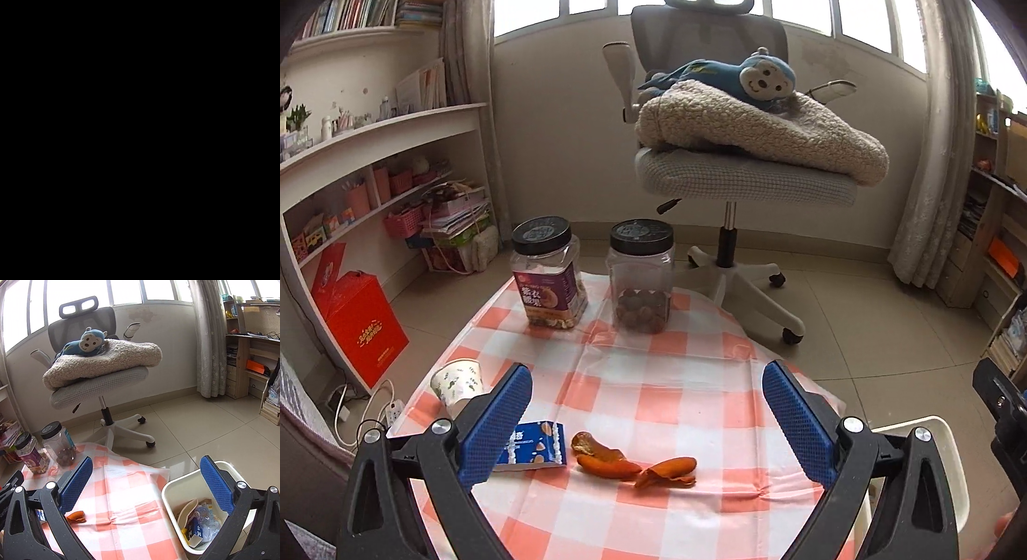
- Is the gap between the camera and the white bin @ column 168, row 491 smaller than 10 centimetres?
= No.
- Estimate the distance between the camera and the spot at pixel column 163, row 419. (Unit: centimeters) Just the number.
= 112.0
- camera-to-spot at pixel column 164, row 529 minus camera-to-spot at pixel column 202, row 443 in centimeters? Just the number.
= -56.5
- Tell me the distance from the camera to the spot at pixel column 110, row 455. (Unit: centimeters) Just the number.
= 51.4
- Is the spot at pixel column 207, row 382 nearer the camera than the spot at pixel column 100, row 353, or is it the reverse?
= spot at pixel column 100, row 353
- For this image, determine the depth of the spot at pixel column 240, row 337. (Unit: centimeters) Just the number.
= 86.0
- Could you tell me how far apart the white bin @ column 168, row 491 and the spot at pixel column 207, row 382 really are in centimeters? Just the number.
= 116.1
